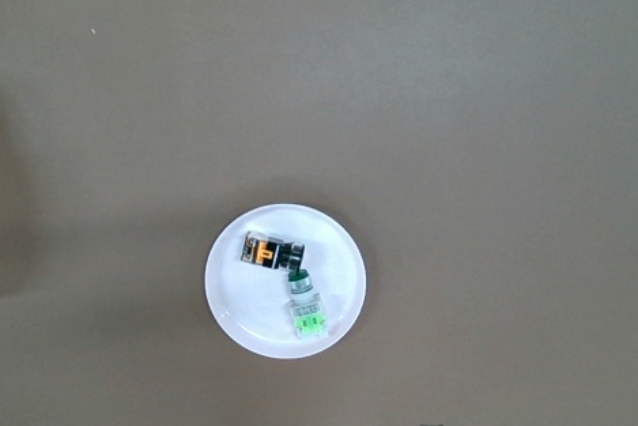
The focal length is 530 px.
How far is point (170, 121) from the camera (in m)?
0.582
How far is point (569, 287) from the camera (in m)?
0.611
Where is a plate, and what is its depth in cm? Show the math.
Pixel: (248, 294)
Edges: (206, 281), (365, 281)
Apparent span = 365 − 206 = 159 px
True span ≈ 18.3 cm
Distance from the camera = focal length × true span ÷ apparent span = 530 × 18.3 ÷ 159 = 61.0 cm
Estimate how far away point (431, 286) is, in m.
0.615
